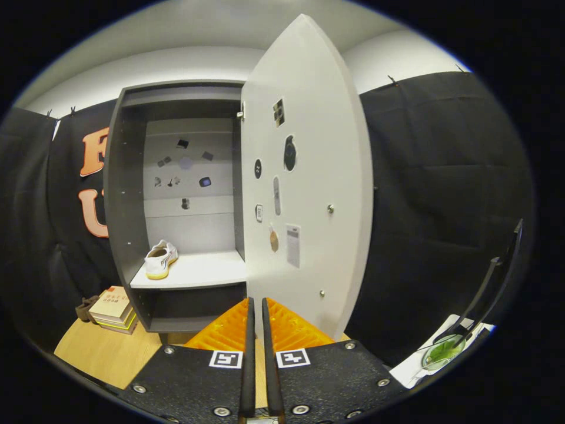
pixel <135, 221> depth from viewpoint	473 millimeters
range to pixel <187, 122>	634 millimeters
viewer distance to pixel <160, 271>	417 millimeters
